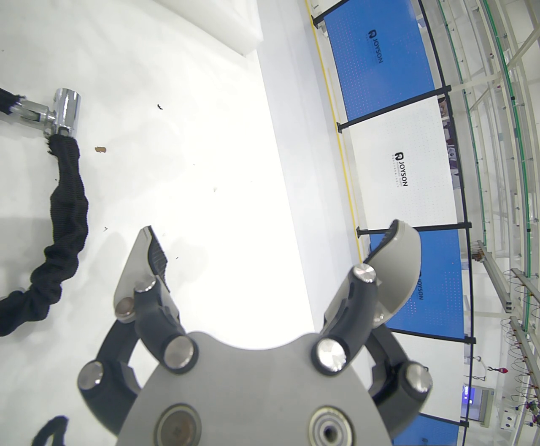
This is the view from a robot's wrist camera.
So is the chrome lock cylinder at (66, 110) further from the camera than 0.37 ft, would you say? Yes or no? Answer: yes
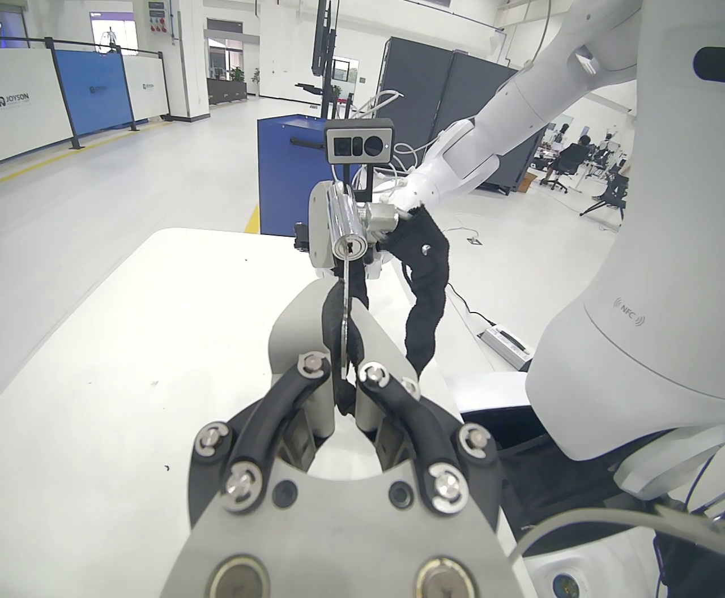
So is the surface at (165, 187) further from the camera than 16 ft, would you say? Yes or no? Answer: no
